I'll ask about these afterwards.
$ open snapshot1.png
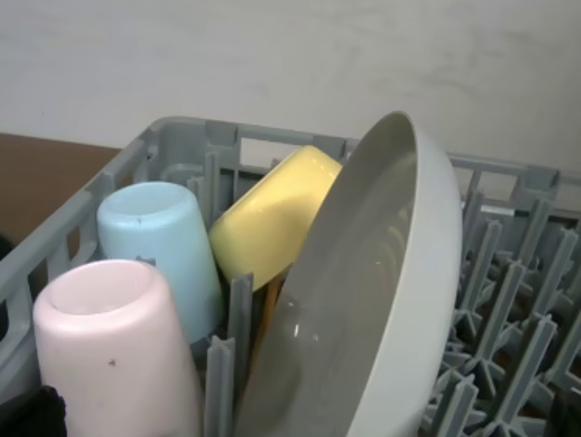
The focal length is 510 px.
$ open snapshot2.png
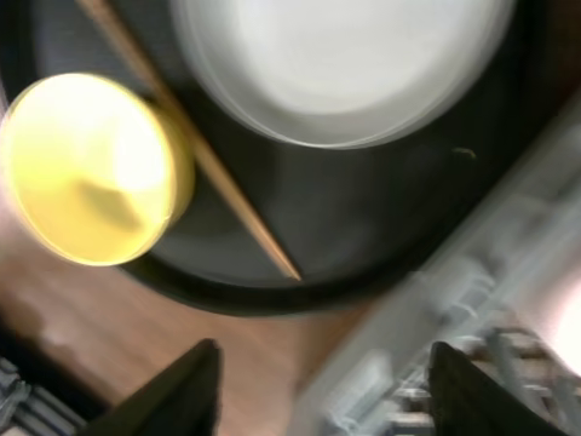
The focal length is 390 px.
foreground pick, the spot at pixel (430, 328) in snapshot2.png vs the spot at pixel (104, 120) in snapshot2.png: the spot at pixel (430, 328) in snapshot2.png
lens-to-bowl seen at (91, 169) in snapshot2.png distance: 31.1 cm
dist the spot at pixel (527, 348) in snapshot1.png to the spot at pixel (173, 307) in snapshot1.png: 19.9 cm
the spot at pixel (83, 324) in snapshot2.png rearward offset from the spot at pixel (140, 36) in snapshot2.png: 6.0 cm
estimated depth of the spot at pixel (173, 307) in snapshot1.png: 23.9 cm
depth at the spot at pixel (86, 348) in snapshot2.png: 35.9 cm
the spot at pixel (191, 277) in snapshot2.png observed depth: 31.6 cm
